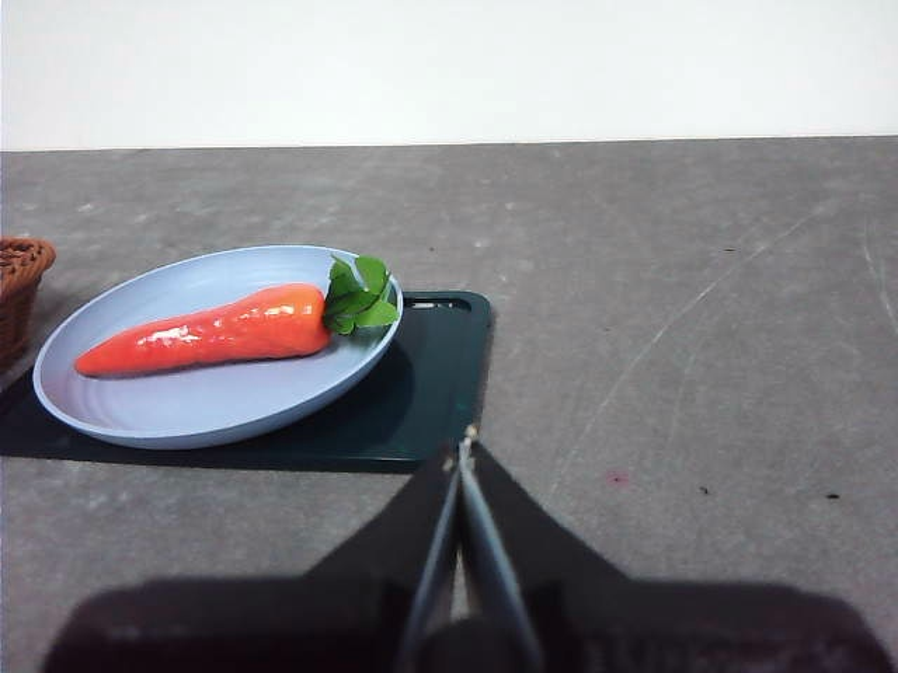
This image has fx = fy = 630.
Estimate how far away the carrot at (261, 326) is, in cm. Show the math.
Physical size ≈ 15.7 cm
Opposite edges: (117, 375), (388, 284)
Apparent size = √((388 - 117)² + (375 - 284)²) = 286 px
Depth = focal length · physical size / apparent size = 630 · 15.7 / 286 = 34.6 cm
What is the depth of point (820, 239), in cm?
48.2
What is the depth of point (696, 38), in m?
0.65
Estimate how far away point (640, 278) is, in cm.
44.6
